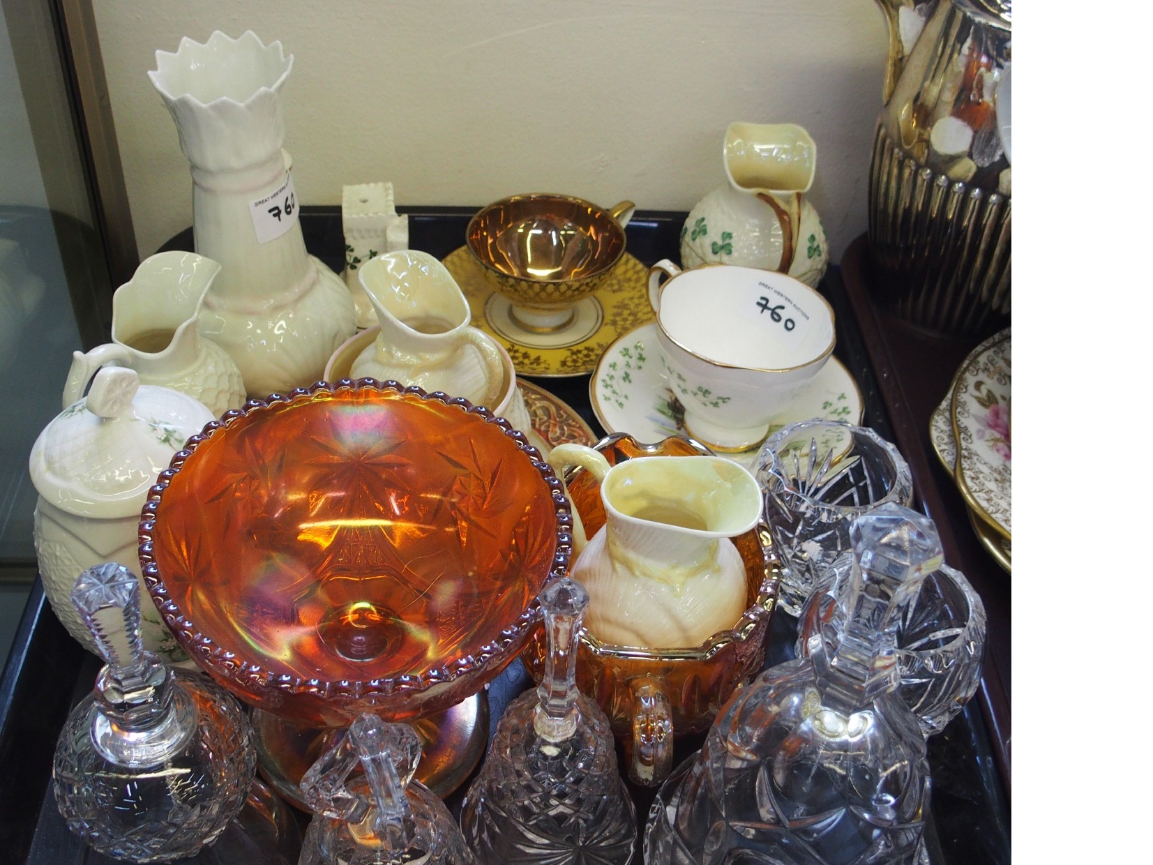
Along the camera's viewing axis, the carnival glass footed bowl located at (352, 550) is 712 millimeters out.
Of the clear glass bell located at (811, 801) and the shamrock patterned saucer located at (661, 413), the shallower in depth is the clear glass bell.
From the image, the width of the carnival glass footed bowl located at (352, 550) is estimated at 182 millimeters.
The depth of the floral painted sugar bowl located at (104, 487) is 657 millimeters.
The longest measurement of the shamrock patterned saucer located at (661, 413) is around 143 millimeters.
Lengthwise, the belleek vase located at (251, 213) comes in at around 171 millimeters.
The real-world length of the floral painted sugar bowl located at (104, 487) comes to approximately 113 millimeters.
